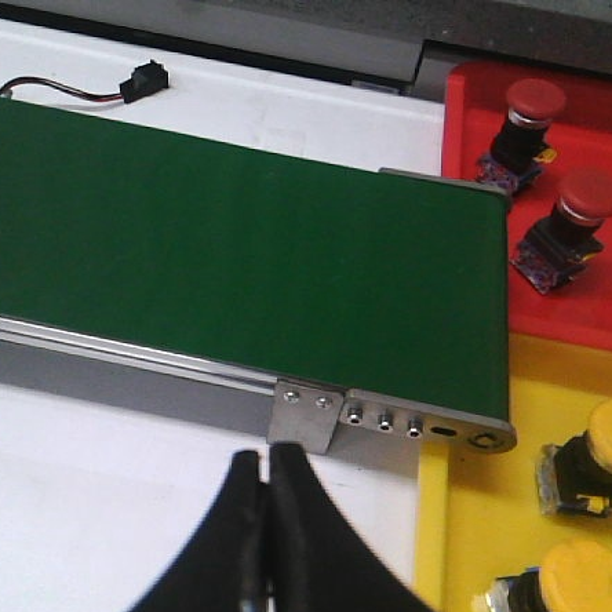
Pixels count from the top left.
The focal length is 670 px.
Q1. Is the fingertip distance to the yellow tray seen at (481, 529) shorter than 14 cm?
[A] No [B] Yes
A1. A

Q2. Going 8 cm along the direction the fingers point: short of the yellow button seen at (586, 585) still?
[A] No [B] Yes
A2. B

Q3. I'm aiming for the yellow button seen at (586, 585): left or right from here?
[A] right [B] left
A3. A

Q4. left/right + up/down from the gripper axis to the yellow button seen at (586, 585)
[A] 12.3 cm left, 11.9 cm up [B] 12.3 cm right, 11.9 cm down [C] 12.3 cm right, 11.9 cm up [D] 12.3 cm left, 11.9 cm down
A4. B

